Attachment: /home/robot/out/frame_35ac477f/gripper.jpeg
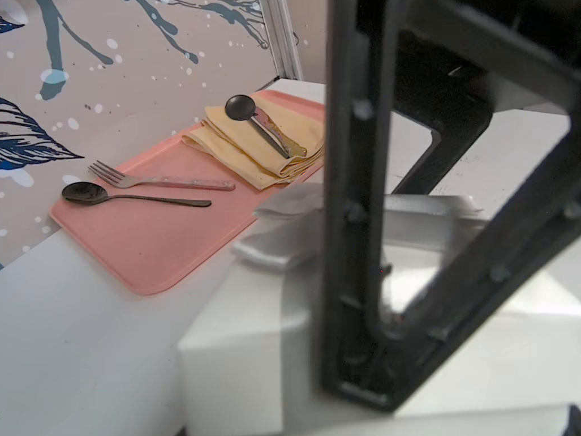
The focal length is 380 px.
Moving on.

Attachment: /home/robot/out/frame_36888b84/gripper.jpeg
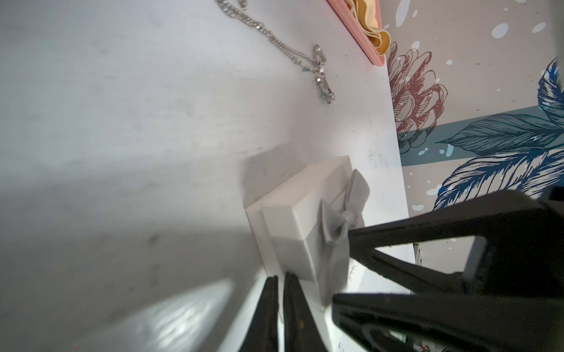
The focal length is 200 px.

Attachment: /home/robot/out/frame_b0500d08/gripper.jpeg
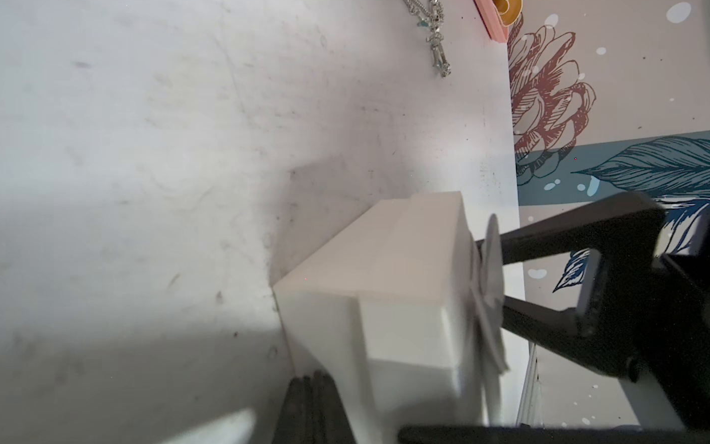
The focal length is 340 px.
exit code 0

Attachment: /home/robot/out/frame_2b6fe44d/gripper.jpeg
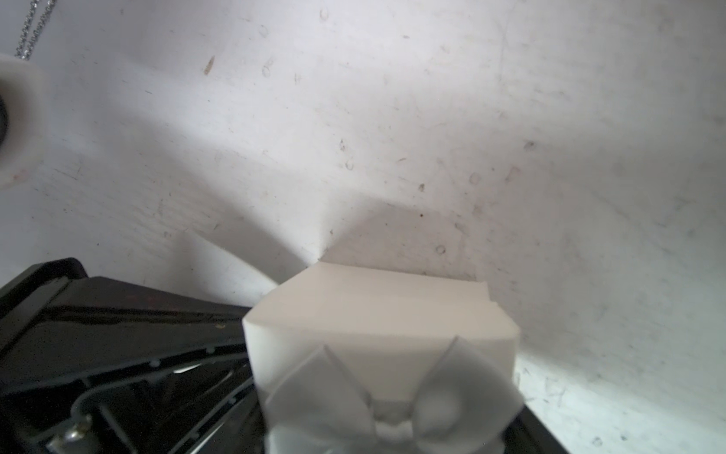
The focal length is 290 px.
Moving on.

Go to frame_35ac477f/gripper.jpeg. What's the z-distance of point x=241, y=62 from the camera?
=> 787 millimetres
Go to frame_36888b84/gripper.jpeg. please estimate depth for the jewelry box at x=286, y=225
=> 87 millimetres
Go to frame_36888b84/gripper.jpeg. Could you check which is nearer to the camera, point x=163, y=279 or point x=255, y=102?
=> point x=163, y=279
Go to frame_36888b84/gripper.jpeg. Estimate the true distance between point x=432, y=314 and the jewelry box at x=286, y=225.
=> 55 millimetres
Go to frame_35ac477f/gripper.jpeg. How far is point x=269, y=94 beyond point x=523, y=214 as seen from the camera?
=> 677 millimetres
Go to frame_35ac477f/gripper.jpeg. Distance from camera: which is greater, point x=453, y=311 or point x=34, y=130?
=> point x=34, y=130
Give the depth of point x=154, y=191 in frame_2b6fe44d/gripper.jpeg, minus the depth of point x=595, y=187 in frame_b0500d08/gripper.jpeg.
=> -433 millimetres
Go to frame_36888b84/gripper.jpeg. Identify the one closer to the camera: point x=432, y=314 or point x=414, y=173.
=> point x=432, y=314
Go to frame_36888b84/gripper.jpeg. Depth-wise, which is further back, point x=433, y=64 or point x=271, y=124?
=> point x=433, y=64
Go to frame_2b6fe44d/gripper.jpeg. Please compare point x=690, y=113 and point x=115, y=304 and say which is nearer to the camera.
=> point x=690, y=113
